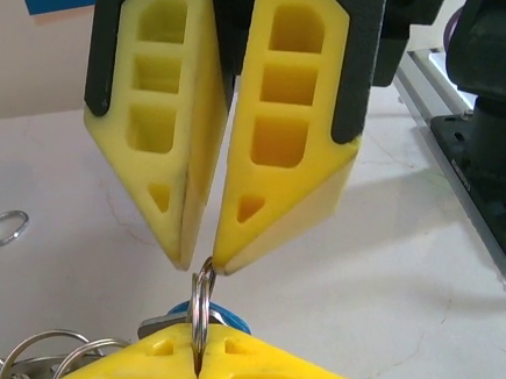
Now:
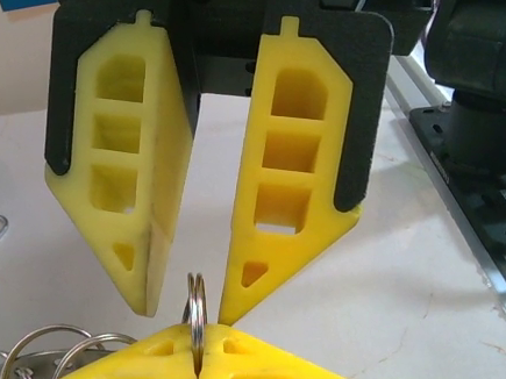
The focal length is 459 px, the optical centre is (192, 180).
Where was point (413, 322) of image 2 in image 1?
[430, 327]
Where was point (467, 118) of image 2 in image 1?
[489, 124]
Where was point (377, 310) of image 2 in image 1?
[394, 314]
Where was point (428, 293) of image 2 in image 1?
[446, 299]
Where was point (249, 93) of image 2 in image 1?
moved
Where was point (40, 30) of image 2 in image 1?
[64, 33]
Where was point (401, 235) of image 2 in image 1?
[420, 241]
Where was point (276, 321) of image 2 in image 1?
[291, 321]
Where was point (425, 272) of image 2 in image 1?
[443, 278]
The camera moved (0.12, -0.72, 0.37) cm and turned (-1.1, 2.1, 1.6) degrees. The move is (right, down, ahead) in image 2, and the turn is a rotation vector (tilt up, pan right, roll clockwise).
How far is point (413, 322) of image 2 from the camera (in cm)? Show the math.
Same point in image 1: (430, 327)
Lens distortion: small
With the camera's turn undone = (430, 327) rotated by (1.1, -2.1, -1.6) degrees = (412, 308)
Disparity in y = 308 - 322 = -14 px
Pixels from centre = 308 - 180 = 128 px
Depth = (focal length * move down - pixels from centre * move ahead) / disparity = (459 * (-0.72) - 128 * 0.37) / (-14) = (-330.48 - 47.36) / (-14) = -377.84 / (-14) = 27.0 cm
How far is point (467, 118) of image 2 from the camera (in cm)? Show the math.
Same point in image 1: (489, 124)
Lens distortion: small
With the camera's turn undone = (489, 124) rotated by (1.1, -2.1, -1.6) degrees = (465, 109)
Disparity in y = 109 - 118 = -9 px, too small to triangulate
Depth ≈ 34.5 cm
